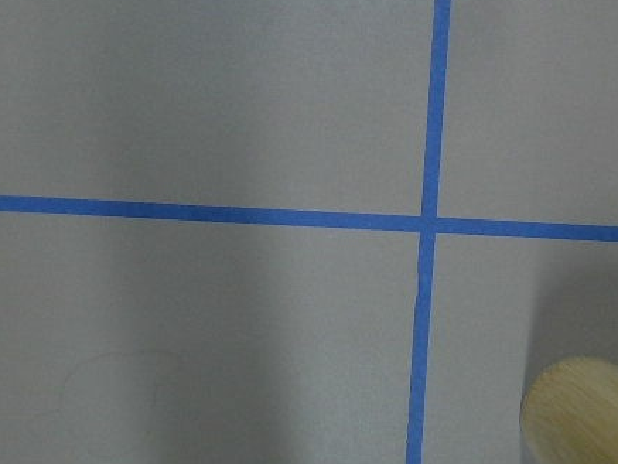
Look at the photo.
Compute the depth of the point at (267,419) in camera coordinates. In millimetres, please. Return JSON.
=> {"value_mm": 422}
Let me know the depth of the point at (239,323). In millimetres, please. Return JSON.
=> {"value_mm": 419}
Need depth of the point at (341,377) from the camera. In millimetres, please. Return JSON.
=> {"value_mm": 419}
